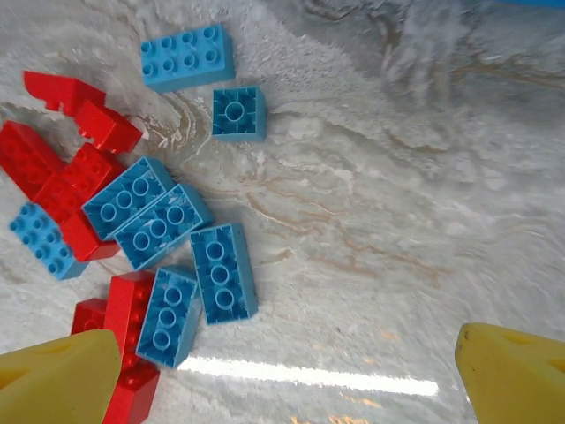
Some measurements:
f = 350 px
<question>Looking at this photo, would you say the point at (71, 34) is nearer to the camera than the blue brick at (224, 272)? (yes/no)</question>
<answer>no</answer>
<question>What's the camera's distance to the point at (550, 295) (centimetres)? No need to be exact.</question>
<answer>approx. 21 centimetres</answer>
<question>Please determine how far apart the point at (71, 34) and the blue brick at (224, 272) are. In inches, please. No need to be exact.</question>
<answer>approx. 9 inches</answer>
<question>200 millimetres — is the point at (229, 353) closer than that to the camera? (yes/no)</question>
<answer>no</answer>
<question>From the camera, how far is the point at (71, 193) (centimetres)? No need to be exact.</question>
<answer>approx. 26 centimetres</answer>
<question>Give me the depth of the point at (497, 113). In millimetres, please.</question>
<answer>approx. 213 millimetres</answer>
